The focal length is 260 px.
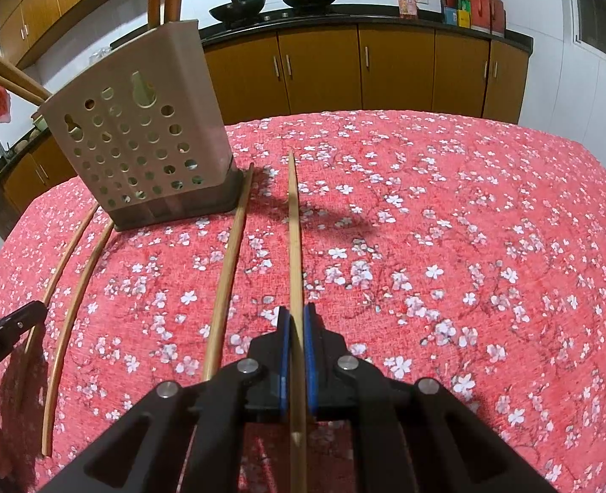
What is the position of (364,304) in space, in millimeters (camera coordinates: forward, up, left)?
(131, -30, -32)

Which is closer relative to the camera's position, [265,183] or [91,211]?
[265,183]

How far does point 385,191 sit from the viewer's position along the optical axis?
18.9 centimetres

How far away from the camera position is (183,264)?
0.16 meters

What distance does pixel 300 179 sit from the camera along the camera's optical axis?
0.21m

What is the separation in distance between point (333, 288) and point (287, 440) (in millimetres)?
82

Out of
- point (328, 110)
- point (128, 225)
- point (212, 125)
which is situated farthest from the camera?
point (328, 110)

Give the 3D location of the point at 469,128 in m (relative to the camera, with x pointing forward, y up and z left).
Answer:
(0.261, 0.153, -0.215)

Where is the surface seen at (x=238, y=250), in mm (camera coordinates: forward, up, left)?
(167, -2, 42)

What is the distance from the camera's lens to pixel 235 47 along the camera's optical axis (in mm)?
928

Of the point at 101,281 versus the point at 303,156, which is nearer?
the point at 101,281

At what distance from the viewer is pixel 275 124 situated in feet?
0.96

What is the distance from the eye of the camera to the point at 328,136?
0.840 ft

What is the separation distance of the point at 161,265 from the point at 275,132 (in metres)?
0.19

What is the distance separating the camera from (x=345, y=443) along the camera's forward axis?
87mm

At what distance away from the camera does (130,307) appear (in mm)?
145

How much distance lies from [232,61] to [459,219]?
1.26 metres

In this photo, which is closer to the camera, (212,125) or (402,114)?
(212,125)

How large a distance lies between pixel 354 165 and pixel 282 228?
0.09 m

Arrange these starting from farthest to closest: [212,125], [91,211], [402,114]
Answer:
[402,114] > [91,211] > [212,125]

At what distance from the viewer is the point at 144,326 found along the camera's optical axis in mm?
135

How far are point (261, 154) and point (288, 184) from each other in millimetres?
64

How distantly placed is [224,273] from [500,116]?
1.88 meters
